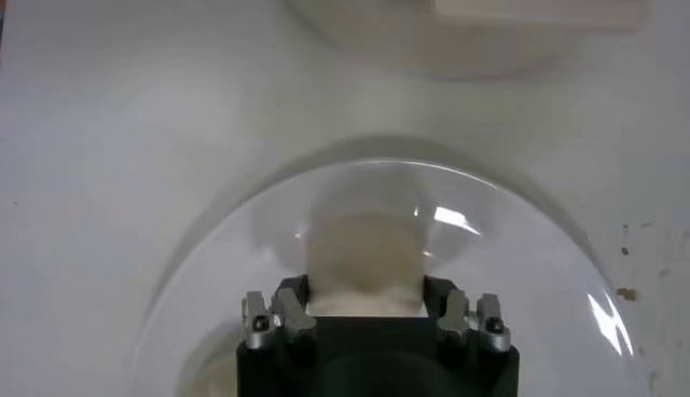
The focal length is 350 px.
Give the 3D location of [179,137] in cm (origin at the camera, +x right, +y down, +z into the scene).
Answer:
(-11.9, -4.4, 24.7)

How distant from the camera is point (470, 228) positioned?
229 millimetres

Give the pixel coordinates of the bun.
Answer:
(360, 250)

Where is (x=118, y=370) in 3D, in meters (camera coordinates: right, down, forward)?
(-0.150, 0.111, 0.227)

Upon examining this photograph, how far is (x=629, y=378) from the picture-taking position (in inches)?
9.09

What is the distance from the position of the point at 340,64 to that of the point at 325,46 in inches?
0.68

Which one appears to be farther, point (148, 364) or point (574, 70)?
point (574, 70)

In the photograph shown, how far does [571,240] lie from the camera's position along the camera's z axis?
9.69 inches

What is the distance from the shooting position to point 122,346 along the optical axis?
22.9cm

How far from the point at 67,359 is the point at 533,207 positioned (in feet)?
1.042

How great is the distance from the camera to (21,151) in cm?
24.4

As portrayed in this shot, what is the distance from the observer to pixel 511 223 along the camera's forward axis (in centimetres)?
22.7

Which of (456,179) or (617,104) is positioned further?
(617,104)

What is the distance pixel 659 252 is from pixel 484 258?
0.132 meters

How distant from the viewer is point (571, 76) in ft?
0.859

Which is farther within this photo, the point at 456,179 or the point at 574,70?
the point at 574,70

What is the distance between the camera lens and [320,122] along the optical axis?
251 millimetres

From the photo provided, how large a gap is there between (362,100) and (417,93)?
4.0cm

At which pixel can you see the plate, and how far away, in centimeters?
(216, 243), 22.7 centimeters
